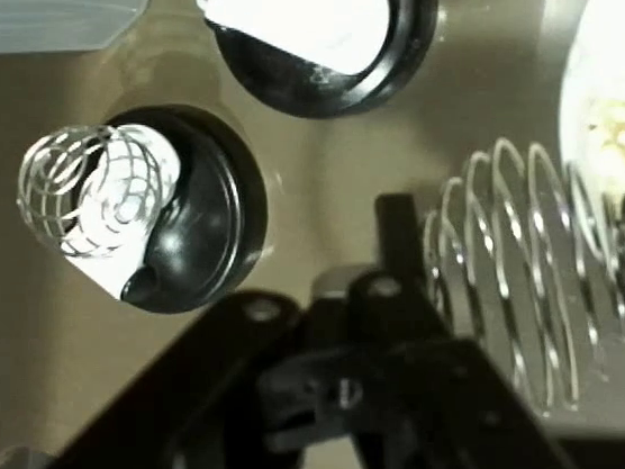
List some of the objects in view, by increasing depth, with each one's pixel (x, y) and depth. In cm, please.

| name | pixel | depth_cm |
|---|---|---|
| wire whisk ball | [91, 190] | 34.3 |
| black bottle lid | [210, 234] | 35.8 |

